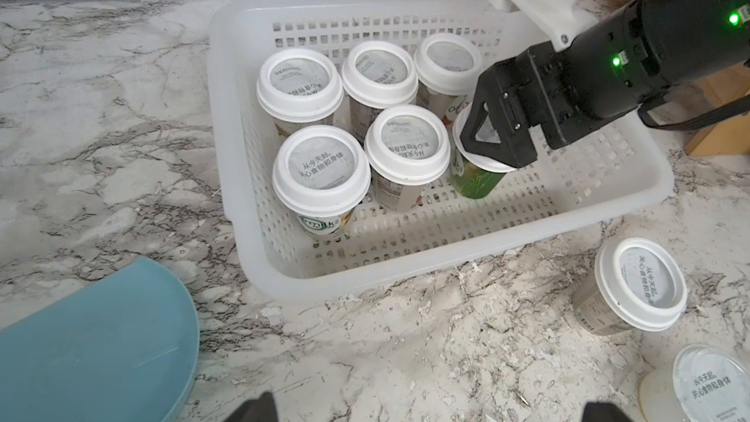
**Question:** If the image were mirrored left to right before planning, on which side, left or right, would the blue dustpan appear?
**Answer:** right

**Question:** Sweeping across the picture rightward, which of the blue dustpan or the flat grey lid gets touched first?
**Answer:** the blue dustpan

**Question:** If only the gripper can be moved, which way, left or right, should it go in the camera image to line up with the flat grey lid?
**Answer:** right

